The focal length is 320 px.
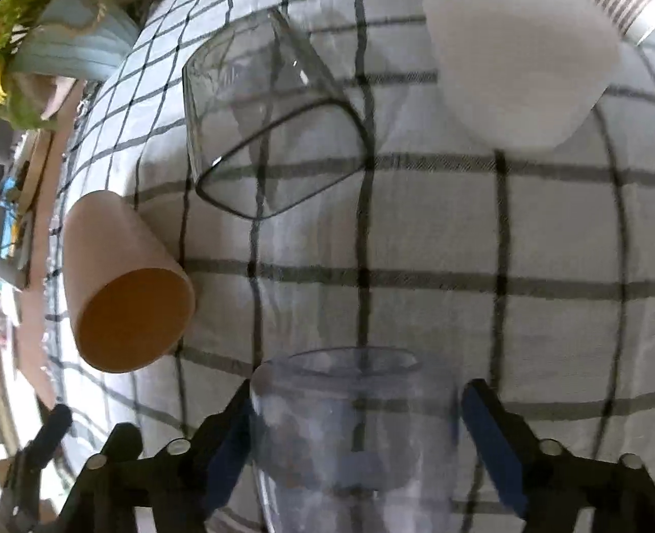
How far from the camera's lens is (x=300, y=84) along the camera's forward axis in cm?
9.6

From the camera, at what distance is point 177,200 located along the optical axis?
185 millimetres

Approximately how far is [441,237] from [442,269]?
1.3 cm

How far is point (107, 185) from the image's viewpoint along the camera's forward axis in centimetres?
22.9

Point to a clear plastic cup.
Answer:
[352,465]

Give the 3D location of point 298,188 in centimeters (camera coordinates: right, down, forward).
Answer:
(-1.5, -3.8, 15.0)

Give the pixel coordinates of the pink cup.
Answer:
(118, 297)

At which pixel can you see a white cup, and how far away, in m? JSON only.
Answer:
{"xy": [520, 61], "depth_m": 0.059}

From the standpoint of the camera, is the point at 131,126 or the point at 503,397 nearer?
the point at 503,397

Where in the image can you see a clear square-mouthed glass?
(266,122)

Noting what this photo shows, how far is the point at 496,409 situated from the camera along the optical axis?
0.260 ft

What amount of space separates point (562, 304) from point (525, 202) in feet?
0.148

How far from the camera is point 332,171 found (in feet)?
0.475

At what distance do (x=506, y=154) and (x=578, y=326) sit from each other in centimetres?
8.0

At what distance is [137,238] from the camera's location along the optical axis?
139 mm

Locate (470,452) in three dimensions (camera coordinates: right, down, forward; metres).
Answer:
(0.060, 0.079, 0.108)

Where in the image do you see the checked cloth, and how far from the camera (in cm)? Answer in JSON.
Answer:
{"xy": [562, 255], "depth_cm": 10.3}

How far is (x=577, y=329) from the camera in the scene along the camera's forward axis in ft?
0.318

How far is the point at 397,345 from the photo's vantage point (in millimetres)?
126

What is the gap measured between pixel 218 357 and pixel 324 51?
18.6 cm

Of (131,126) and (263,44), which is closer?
(263,44)

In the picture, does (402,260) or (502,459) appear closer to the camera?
(502,459)
